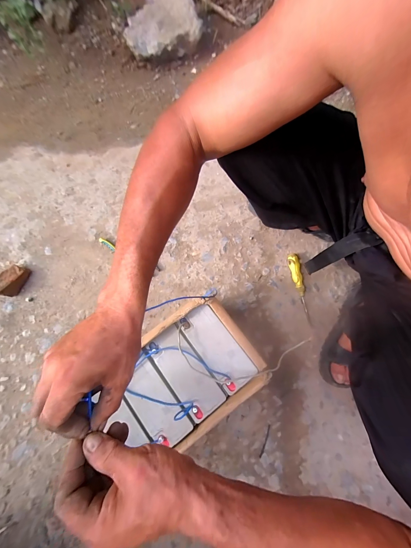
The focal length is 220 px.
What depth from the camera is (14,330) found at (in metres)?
0.672

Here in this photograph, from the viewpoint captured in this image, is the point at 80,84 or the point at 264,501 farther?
the point at 80,84

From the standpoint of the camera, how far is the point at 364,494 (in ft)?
1.800

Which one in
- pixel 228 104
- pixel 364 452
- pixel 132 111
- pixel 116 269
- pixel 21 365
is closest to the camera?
pixel 228 104

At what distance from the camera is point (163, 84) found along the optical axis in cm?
76.4

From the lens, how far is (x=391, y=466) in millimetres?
231

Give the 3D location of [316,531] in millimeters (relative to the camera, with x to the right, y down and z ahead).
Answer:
(104, 234, 213)

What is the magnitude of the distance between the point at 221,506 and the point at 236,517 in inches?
0.62

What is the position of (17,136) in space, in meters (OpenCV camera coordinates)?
(-0.623, -0.464, 0.765)

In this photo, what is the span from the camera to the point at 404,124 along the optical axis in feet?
0.571

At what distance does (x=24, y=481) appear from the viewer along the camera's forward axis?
611 mm

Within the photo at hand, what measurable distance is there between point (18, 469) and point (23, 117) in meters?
1.043

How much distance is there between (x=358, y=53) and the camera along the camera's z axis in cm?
14.8

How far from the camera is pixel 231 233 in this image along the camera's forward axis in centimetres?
67.3

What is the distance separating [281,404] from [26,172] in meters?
1.041

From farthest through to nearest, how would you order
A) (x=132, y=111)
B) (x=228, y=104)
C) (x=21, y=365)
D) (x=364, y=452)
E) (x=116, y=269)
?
1. (x=132, y=111)
2. (x=21, y=365)
3. (x=364, y=452)
4. (x=116, y=269)
5. (x=228, y=104)

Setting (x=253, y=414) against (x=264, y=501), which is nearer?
(x=264, y=501)

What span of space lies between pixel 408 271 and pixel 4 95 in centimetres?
126.3

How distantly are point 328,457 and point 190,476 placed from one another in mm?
536

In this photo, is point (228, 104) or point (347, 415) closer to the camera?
point (228, 104)

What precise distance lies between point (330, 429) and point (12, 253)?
101.2 centimetres

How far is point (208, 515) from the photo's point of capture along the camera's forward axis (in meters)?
0.210

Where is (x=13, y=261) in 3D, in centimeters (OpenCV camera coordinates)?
(-56.4, -4.3, 70.3)
